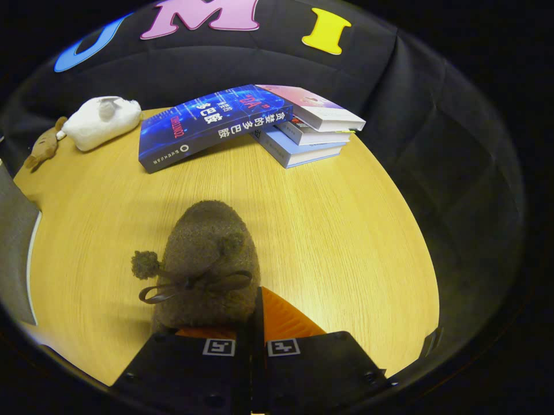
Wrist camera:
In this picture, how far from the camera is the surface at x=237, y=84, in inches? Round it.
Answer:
19 in
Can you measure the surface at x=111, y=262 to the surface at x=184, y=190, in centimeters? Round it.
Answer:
15 cm
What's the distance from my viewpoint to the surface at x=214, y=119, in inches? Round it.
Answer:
10 in
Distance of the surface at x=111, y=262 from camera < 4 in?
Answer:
No
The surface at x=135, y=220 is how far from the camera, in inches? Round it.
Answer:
8 in
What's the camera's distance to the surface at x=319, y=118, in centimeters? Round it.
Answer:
28 cm
